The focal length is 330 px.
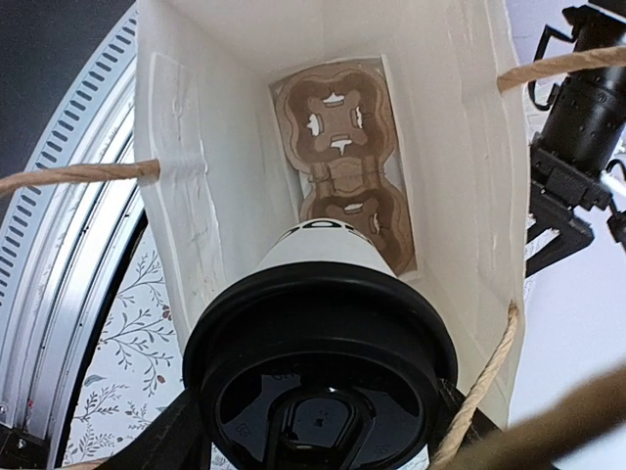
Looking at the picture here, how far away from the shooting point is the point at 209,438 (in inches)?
3.28

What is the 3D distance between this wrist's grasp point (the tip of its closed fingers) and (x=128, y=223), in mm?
264

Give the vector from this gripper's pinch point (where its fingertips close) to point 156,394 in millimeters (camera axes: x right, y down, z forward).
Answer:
(-174, 123, 213)

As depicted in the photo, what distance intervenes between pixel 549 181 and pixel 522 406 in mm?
606

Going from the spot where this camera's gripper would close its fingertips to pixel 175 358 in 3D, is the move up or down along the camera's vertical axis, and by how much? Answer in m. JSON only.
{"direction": "down", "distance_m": 0.080}

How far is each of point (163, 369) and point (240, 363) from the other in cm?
29.6

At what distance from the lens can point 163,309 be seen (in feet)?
0.997

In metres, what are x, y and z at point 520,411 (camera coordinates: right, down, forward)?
(0.428, 0.371, 0.531)

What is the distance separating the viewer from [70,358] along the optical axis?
26.1 centimetres

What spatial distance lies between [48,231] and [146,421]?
0.230m

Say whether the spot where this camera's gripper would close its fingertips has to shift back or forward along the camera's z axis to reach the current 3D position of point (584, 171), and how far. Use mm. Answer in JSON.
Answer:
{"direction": "forward", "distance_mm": 76}

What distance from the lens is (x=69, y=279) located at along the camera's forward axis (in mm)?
257

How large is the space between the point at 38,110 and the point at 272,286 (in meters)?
0.312

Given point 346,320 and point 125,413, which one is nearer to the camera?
point 346,320

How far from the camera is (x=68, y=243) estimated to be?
0.835 ft

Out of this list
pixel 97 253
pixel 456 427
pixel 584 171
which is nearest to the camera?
pixel 456 427

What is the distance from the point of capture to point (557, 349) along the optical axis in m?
0.536

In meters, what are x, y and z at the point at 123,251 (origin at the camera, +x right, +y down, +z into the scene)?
(-0.181, 0.017, 0.281)

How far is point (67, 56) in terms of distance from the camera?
0.744ft

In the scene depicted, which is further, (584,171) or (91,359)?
(91,359)

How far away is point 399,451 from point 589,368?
2.177ft

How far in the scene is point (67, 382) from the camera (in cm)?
25.9

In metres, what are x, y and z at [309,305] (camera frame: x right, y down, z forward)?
(-0.001, 0.018, 0.083)

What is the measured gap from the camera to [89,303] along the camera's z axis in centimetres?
26.8

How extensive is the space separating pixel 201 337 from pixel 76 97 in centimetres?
28.9

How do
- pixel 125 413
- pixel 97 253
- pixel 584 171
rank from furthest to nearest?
pixel 125 413 > pixel 97 253 > pixel 584 171
